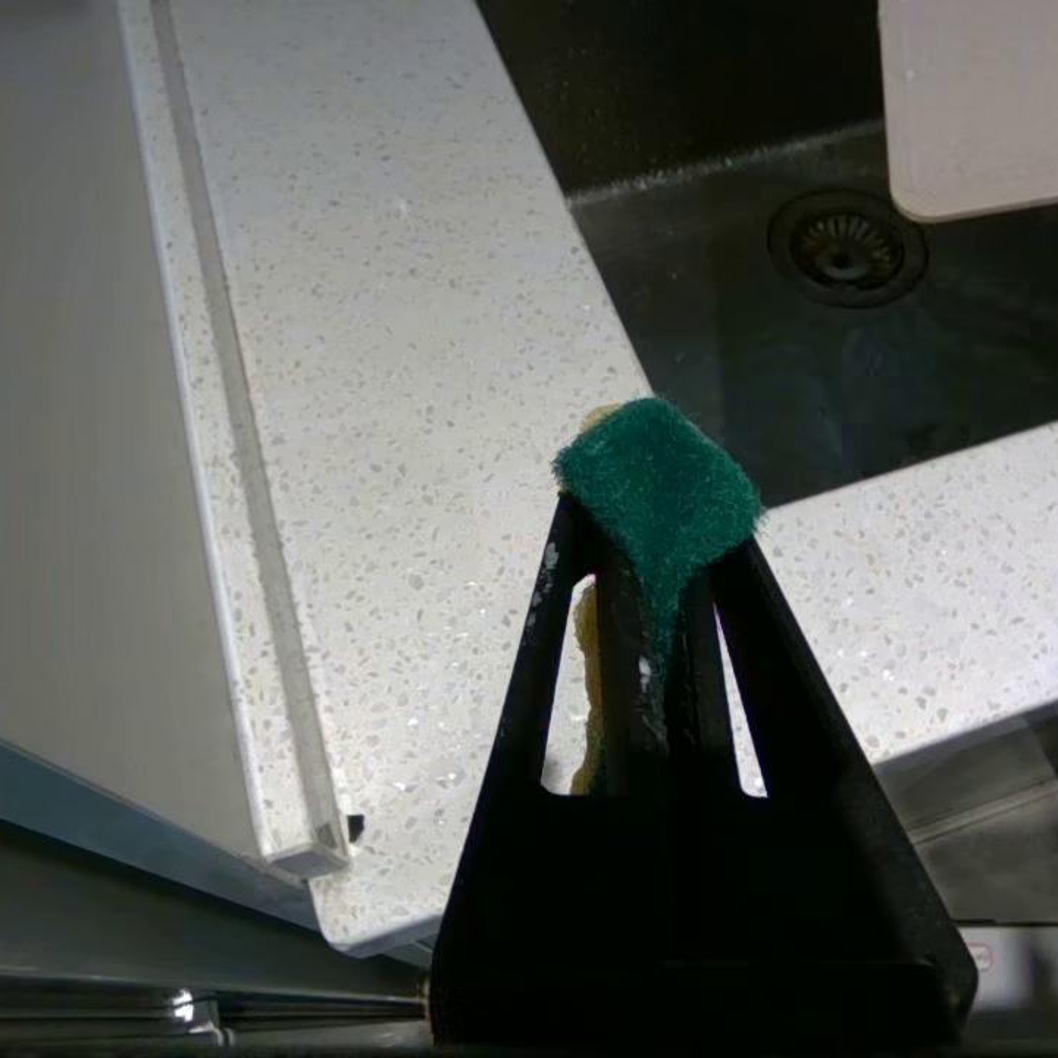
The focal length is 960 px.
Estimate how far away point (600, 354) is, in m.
0.391
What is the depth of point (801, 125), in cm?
73.9
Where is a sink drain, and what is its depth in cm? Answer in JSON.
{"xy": [844, 244], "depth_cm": 71.7}
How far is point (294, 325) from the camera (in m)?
0.405
